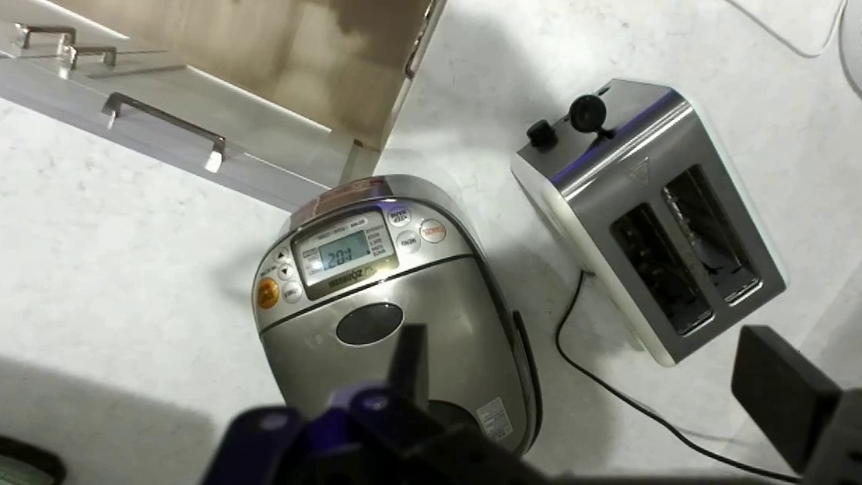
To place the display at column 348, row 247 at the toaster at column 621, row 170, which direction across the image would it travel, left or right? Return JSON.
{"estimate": "right"}
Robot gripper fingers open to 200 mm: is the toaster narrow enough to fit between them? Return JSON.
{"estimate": true}
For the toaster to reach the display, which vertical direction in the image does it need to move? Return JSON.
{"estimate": "down"}
